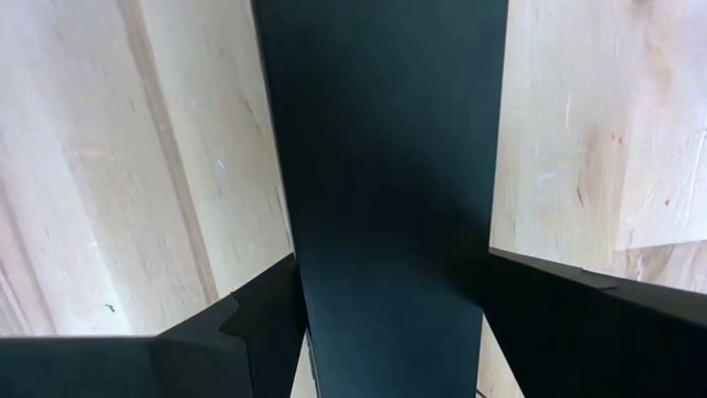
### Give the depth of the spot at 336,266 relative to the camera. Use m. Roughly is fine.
Approx. 0.08 m

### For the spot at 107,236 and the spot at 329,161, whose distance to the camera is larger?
The spot at 107,236

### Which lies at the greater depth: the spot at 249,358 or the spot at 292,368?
The spot at 292,368

